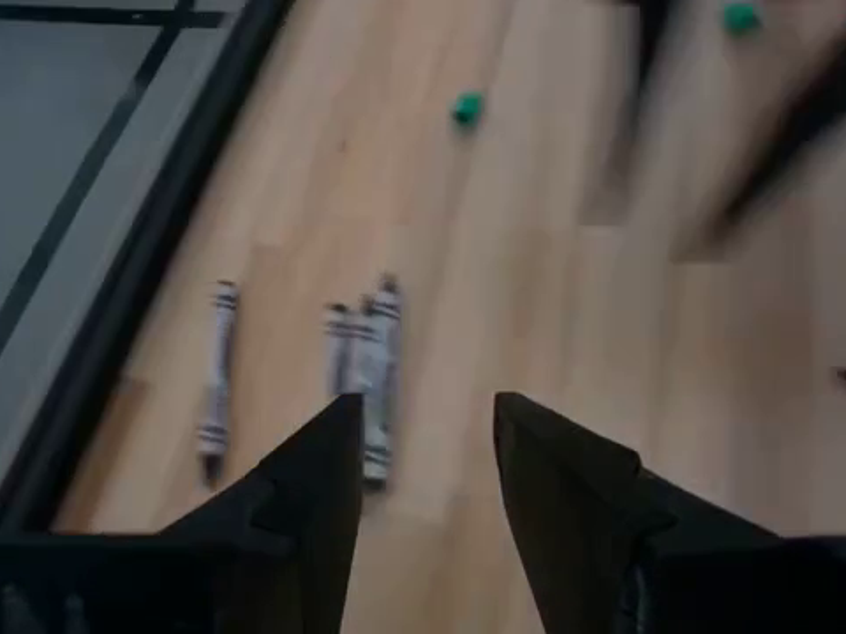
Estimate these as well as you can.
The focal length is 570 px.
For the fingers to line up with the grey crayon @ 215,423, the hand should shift 81mm left.
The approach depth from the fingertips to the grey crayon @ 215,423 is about 107mm.
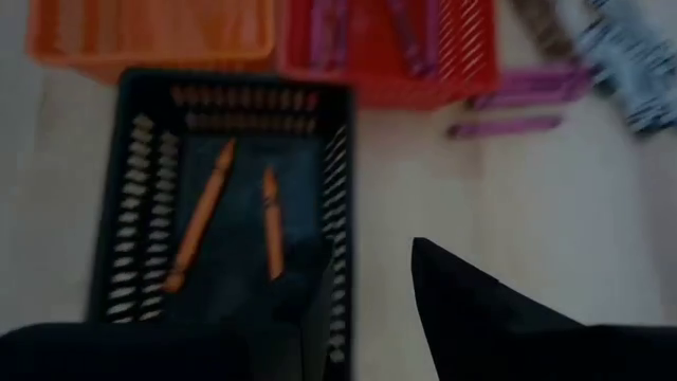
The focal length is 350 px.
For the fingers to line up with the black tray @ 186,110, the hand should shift 96mm left.
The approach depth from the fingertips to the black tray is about 94mm.
